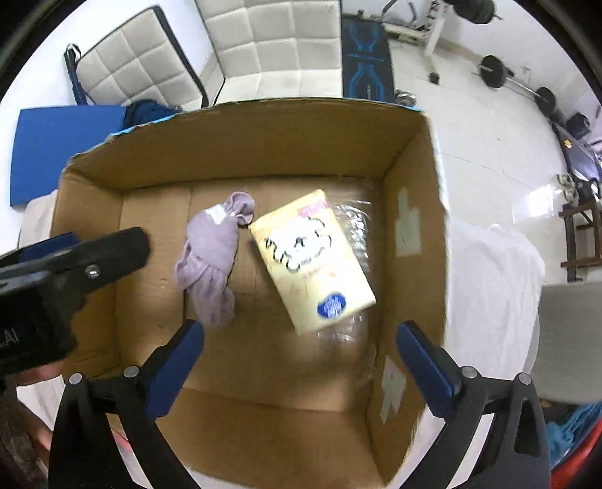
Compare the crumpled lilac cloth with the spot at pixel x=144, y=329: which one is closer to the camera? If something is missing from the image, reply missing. The crumpled lilac cloth.
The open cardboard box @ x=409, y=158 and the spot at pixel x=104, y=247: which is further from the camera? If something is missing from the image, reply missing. The open cardboard box @ x=409, y=158.
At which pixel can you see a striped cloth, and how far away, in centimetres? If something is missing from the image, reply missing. missing
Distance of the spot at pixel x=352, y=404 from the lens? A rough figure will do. About 19 centimetres.
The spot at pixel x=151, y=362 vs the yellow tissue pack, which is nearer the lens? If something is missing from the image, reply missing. The spot at pixel x=151, y=362.
